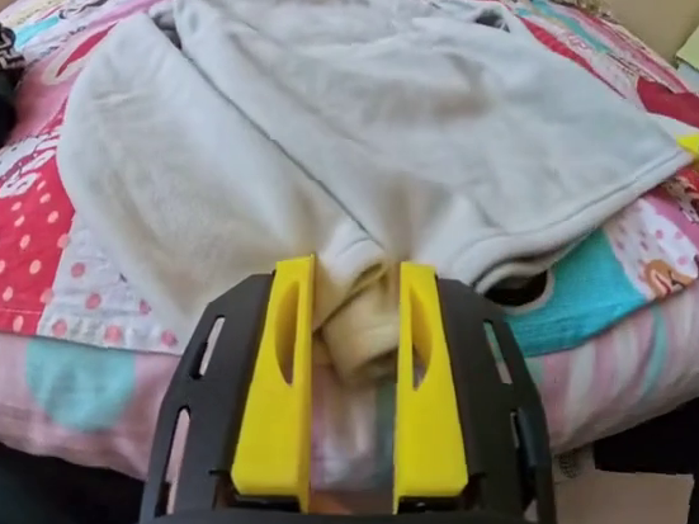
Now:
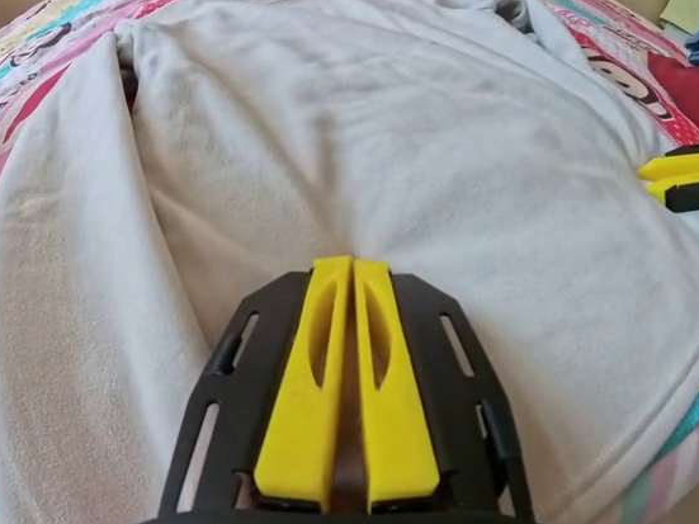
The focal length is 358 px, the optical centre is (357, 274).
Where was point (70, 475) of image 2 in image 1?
[85, 273]
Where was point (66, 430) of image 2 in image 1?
[92, 244]
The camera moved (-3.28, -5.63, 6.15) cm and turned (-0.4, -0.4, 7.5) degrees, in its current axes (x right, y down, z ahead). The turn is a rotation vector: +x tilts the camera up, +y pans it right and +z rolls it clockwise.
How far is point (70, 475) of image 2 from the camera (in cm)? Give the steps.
Match in image 1: (85, 273)
Lens distortion: too large to triangulate
Estimated depth ≈ 9.3 cm
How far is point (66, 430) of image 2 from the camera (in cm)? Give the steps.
Match in image 1: (92, 244)
Lens distortion: too large to triangulate
Estimated depth ≈ 10.0 cm
